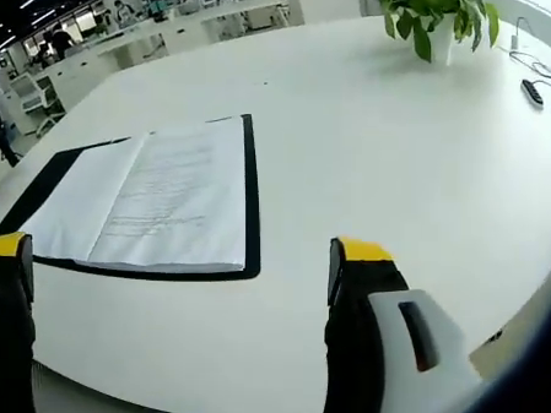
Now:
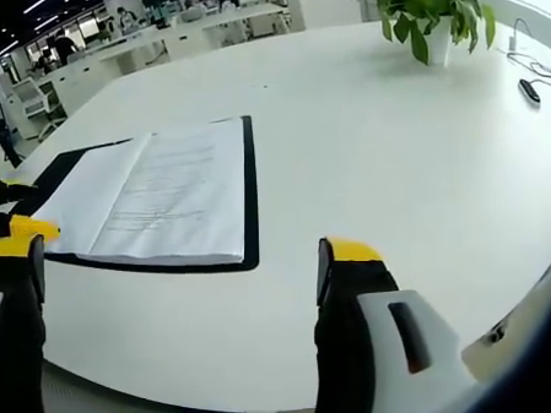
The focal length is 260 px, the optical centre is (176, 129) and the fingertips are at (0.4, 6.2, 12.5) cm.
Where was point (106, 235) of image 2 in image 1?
[104, 241]
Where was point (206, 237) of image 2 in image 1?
[207, 244]
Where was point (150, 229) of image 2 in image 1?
[149, 235]
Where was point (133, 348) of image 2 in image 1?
[134, 356]
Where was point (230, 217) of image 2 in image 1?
[231, 223]
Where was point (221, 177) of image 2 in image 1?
[222, 179]
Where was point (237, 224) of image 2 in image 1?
[238, 231]
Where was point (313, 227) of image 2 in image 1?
[316, 229]
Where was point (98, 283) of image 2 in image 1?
[97, 290]
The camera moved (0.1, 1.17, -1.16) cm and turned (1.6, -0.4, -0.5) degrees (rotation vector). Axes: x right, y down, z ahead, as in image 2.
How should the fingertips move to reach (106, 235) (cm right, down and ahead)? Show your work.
Match in image 1: (104, 241)
Lens distortion: significant, but it mostly cancels in the depth
Without the rotation = (104, 241) rotated by (-1.6, 0.4, 0.5) degrees = (104, 249)
Parallax in y = 249 - 235 = 14 px
Pixels from centre = 249 - 129 = 120 px
Depth = (focal length * move down - pixels from centre * move ahead) / parallax = (260 * 1.17 - 120 * (-1.16)) / 14 = (304.2 - (-139.2)) / 14 = 443.4 / 14 = 31.7 cm
Right of the camera ≈ -9.3 cm
Down from the camera ≈ 14.2 cm
From the fingertips = (right, down, depth) - fingertips = (-9.3, 14.2, 31.7) - (0.4, 6.2, 12.5) = (-9.7, 8.0, 19.2) cm
Is that point where the fingertips would close? no
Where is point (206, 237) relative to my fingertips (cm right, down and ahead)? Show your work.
Match in image 1: (207, 244)
Lens distortion: too large to triangulate
Estimated depth ≈ 25.4 cm
Right of the camera ≈ 3.1 cm
Down from the camera ≈ 11.3 cm
From the fingertips = (right, down, depth) - fingertips = (3.1, 11.3, 25.4) - (0.4, 6.2, 12.5) = (2.7, 5.1, 12.9) cm
Is that point where the fingertips would close? no
